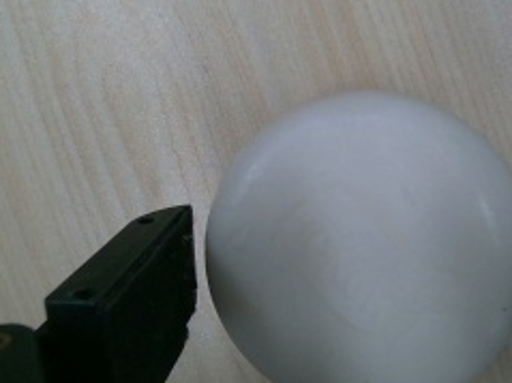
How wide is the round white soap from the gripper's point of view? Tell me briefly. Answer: 0.064 m, roughly.
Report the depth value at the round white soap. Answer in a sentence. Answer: Its depth is about 0.089 m.
